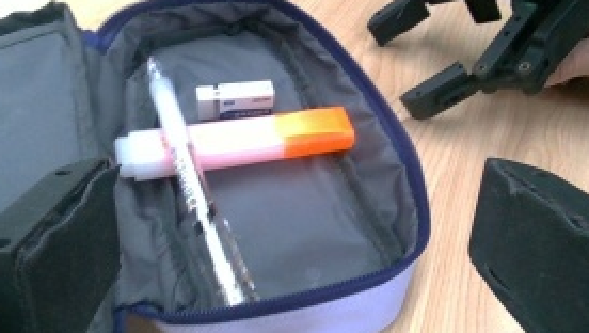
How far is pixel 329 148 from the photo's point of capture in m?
0.25

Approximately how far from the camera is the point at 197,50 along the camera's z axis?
29.8 cm

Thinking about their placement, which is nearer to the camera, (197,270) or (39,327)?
(39,327)

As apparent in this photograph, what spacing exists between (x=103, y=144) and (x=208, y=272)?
0.271 feet

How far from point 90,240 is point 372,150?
0.19 m

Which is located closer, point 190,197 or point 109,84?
point 190,197

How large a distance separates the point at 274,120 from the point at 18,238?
0.18 metres

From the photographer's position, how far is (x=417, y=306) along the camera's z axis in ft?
0.71

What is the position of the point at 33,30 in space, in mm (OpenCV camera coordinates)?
(-144, -74, 249)

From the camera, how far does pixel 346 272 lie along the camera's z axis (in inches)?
8.21

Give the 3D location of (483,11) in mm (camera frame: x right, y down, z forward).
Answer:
(128, -105, 330)

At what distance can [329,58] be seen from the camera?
283 mm

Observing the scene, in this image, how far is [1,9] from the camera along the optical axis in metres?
0.32

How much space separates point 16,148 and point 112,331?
105 mm

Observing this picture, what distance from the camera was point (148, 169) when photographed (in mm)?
216

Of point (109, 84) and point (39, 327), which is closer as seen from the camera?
point (39, 327)

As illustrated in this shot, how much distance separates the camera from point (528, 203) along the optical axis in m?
0.09
